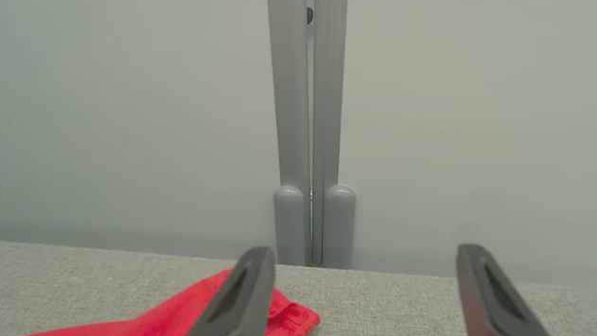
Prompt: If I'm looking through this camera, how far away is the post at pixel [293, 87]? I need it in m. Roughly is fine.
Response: 0.53m

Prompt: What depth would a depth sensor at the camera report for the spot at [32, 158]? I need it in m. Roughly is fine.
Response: 0.62m

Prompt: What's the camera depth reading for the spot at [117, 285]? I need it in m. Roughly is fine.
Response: 0.32m

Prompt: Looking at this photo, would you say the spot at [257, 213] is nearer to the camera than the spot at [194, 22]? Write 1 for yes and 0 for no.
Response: 0

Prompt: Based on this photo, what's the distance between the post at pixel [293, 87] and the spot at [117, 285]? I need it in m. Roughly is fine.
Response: 0.29m

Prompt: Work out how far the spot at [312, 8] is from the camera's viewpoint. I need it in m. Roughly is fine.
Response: 0.48m

